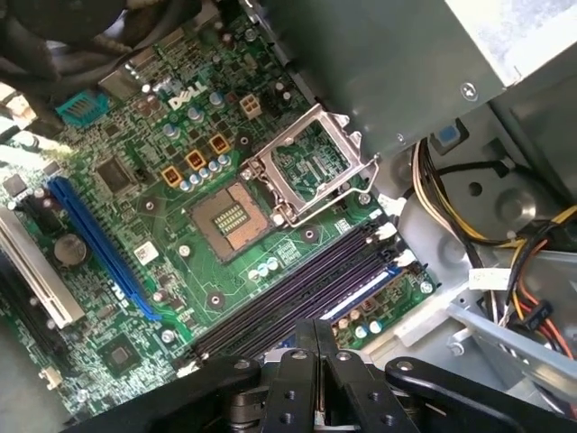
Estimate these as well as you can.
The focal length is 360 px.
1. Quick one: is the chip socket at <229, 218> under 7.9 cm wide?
Yes
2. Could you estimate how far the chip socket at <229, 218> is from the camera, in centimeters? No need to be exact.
23 cm
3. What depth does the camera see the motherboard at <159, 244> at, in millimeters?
233 mm
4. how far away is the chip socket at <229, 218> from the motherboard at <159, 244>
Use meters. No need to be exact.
0.05 m
